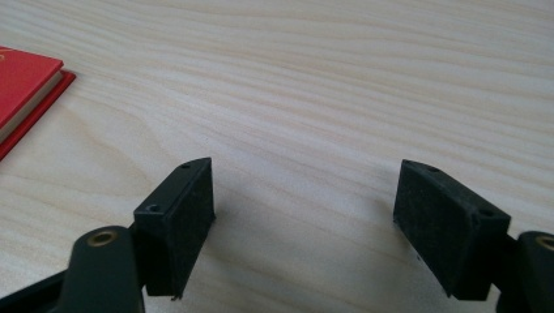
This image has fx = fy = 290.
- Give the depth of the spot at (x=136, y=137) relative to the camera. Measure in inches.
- Somewhere near 5 inches.
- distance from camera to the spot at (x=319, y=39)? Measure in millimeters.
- Close to 154 millimeters.
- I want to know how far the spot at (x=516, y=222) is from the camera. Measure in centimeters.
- About 10 centimeters.
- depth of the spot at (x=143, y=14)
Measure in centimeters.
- I'd say 17 centimeters.
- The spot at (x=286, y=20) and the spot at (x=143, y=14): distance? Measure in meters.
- About 0.08 meters apart.
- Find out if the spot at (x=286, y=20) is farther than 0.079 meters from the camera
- yes
